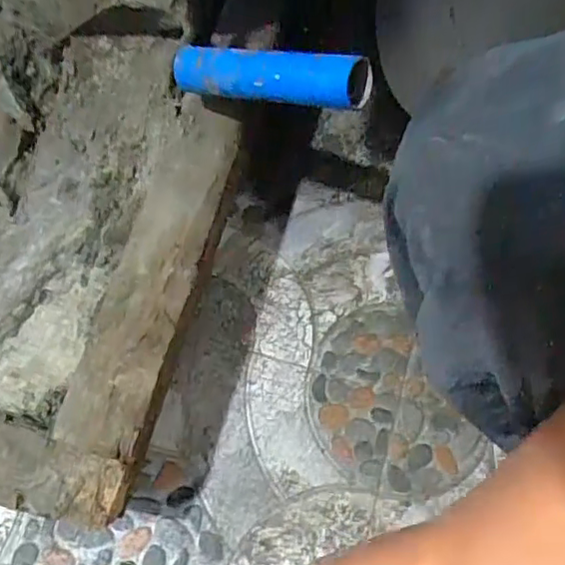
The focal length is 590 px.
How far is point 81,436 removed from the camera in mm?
400

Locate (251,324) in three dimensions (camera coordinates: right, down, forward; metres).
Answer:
(-0.030, 0.041, 0.567)

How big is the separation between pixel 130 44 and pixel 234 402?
0.321m

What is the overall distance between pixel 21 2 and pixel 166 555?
532 millimetres

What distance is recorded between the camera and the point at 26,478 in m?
0.395

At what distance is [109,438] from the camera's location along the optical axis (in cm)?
40.3

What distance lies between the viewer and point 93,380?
0.405 m

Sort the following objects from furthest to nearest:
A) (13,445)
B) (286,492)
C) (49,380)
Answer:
(286,492) → (49,380) → (13,445)

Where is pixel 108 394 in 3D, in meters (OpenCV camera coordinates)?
(-0.119, 0.077, 0.406)

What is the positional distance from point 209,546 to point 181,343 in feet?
0.586

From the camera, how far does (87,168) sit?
459 mm

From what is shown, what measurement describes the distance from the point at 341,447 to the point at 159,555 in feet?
0.595

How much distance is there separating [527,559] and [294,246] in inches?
15.16

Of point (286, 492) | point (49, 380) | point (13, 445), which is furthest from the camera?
point (286, 492)

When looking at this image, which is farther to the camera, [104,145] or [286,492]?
[286,492]

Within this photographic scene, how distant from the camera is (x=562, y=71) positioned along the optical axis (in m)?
0.213

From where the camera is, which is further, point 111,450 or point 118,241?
point 118,241

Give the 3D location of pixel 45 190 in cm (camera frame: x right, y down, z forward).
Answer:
(-18.1, -7.0, 45.2)

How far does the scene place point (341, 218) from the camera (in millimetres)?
594

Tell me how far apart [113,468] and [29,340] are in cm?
12.3

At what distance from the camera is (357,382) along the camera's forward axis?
0.557 m

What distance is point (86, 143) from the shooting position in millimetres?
463

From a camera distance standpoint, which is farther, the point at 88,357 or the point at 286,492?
the point at 286,492
